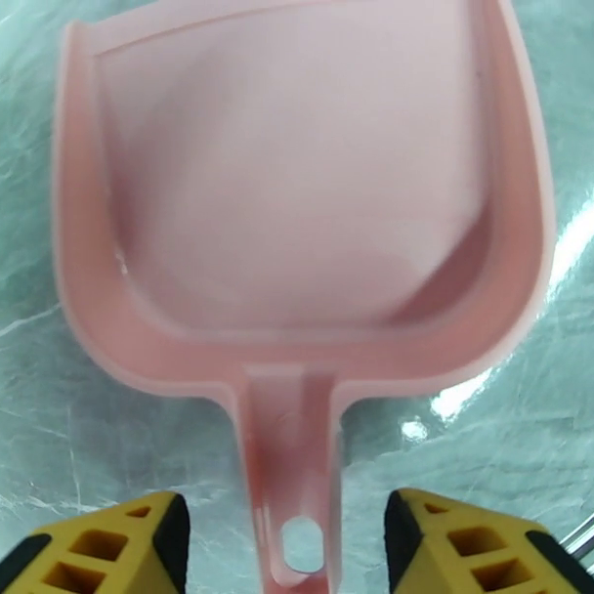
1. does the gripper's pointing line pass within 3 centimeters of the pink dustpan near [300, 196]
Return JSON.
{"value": false}
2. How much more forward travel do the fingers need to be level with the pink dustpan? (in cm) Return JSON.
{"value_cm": 6}
